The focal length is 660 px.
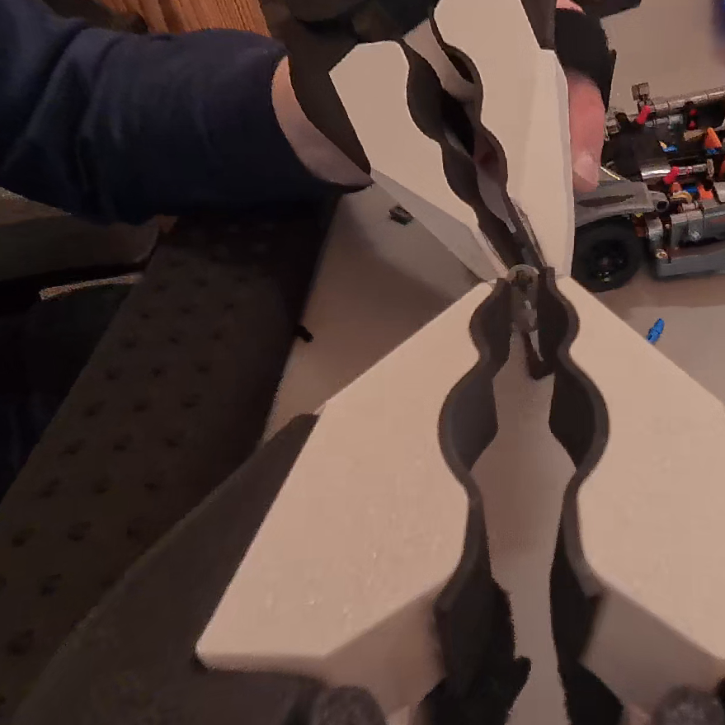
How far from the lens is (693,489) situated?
75 mm

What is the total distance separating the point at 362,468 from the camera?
88 mm

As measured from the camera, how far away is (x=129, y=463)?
0.317 meters

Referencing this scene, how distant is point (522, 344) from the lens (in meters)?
0.330

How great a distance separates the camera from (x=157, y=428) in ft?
1.073

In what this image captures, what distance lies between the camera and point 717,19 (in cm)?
52.8

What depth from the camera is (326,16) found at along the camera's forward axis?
0.691 feet

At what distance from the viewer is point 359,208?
1.486 feet

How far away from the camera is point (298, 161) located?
38.8 cm
